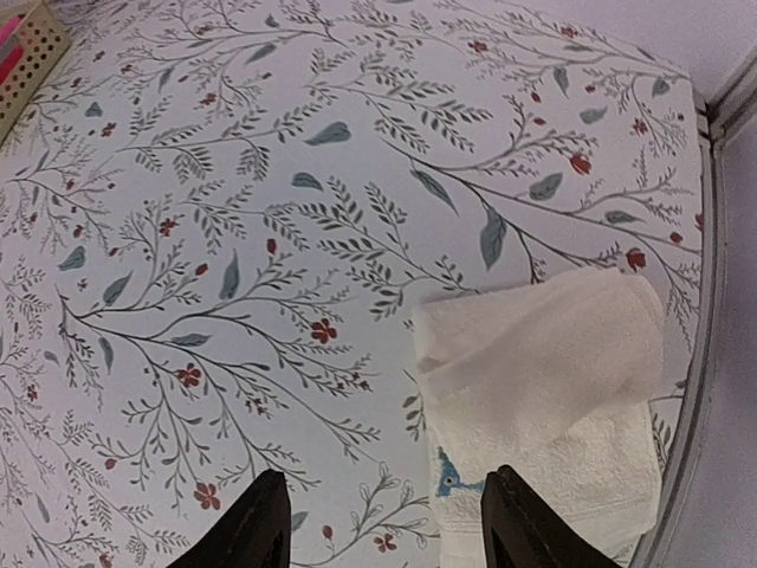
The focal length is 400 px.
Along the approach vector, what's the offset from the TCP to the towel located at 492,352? 7.9 cm
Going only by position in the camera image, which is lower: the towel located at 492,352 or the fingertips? the fingertips
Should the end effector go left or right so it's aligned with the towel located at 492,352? right
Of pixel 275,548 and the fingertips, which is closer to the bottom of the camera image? pixel 275,548
